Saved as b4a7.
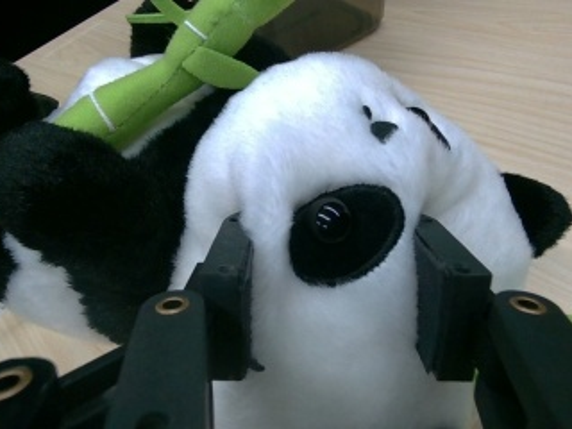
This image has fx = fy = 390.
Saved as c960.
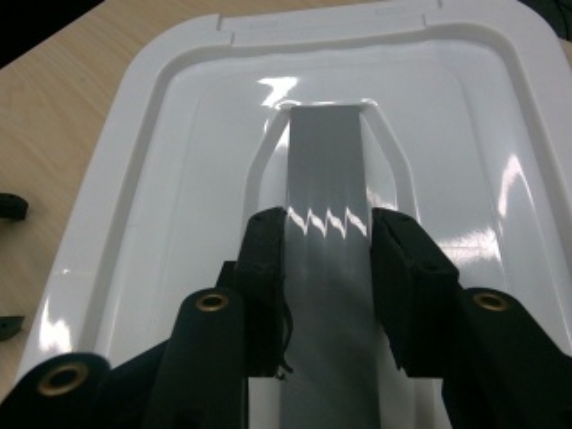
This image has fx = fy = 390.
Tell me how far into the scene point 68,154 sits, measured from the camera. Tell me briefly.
Roughly 34 cm.
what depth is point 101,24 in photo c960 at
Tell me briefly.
Roughly 42 cm from the viewpoint.
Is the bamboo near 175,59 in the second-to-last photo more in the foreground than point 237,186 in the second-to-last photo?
No.
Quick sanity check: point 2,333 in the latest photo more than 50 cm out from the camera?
No.
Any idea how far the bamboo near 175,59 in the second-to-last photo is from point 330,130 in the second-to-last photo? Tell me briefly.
Best guess: 6 cm.
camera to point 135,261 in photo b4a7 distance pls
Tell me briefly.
The camera is 12 cm from point 135,261 in photo b4a7.
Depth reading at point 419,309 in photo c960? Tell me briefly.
Looks like 7 cm.
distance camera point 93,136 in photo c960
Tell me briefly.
It's 34 cm away.
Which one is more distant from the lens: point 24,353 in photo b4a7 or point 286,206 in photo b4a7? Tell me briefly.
Point 24,353 in photo b4a7, by depth.
